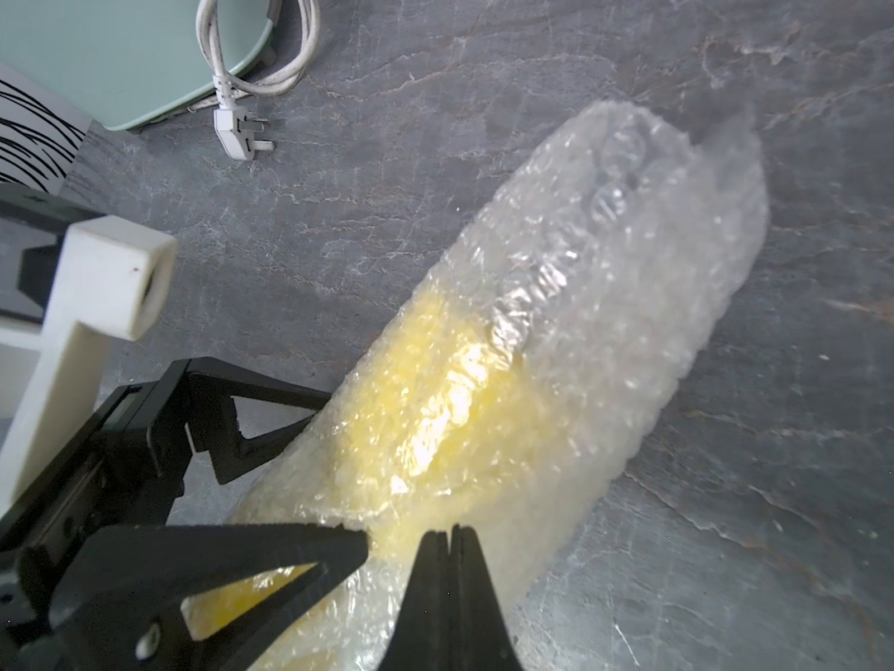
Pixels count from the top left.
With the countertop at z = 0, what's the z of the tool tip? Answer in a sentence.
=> The fingertips are 4.0 inches off the countertop.
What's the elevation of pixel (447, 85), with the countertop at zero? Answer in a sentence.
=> Measured up from the countertop, pixel (447, 85) is at 0.0 inches.
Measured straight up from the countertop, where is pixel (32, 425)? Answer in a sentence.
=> Relative to the countertop, the height of pixel (32, 425) is 5.4 inches.
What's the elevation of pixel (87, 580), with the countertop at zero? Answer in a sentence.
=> Pixel (87, 580) is 5.3 inches above the countertop.
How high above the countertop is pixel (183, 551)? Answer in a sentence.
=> Relative to the countertop, the height of pixel (183, 551) is 4.6 inches.
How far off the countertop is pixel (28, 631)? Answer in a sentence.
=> Pixel (28, 631) is 5.2 inches above the countertop.
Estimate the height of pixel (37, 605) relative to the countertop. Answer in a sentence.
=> Pixel (37, 605) is 5.2 inches above the countertop.
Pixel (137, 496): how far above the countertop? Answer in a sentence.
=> Measured up from the countertop, pixel (137, 496) is at 3.9 inches.
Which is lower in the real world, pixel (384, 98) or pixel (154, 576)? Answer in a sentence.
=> The one that's lower is pixel (384, 98).
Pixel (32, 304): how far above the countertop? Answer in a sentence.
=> Relative to the countertop, the height of pixel (32, 304) is 5.6 inches.
